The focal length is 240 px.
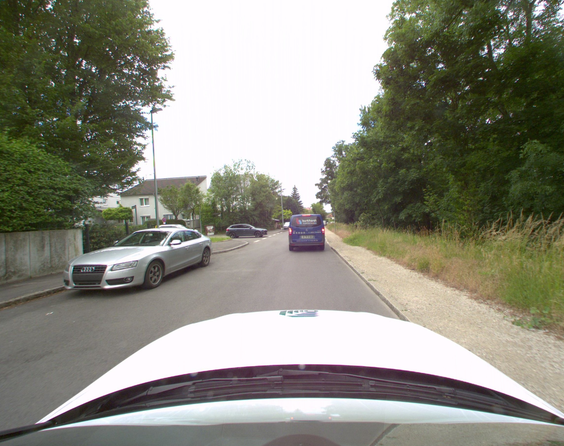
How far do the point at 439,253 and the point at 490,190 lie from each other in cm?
877

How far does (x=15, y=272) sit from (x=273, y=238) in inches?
670

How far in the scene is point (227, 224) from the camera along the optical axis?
34.0 m

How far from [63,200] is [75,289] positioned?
402 cm

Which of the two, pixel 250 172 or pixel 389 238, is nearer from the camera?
pixel 389 238

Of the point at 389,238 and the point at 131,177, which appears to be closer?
the point at 389,238

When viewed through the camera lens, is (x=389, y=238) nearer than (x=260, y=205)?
Yes

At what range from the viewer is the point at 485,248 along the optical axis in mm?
4963

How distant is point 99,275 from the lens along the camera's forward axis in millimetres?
5076

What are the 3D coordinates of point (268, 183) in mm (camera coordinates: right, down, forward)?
(-2356, -7213, 43635)

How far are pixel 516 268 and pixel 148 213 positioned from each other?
41822 mm

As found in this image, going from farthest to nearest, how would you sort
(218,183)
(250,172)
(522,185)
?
1. (250,172)
2. (218,183)
3. (522,185)

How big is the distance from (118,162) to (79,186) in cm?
292

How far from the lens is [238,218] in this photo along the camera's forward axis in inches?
1400

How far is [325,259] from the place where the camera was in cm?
910

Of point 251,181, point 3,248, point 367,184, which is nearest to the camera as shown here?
point 3,248

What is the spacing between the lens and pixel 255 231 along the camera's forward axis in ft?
81.7

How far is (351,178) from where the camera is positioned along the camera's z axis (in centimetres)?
2078

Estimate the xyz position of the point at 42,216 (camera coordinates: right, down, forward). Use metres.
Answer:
(-6.80, -0.19, 7.20)

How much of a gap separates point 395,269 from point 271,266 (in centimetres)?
388

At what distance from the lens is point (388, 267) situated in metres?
6.79

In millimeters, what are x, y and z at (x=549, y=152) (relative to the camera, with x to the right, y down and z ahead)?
(8792, -2288, 7255)

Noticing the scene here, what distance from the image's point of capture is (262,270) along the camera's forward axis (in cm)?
745
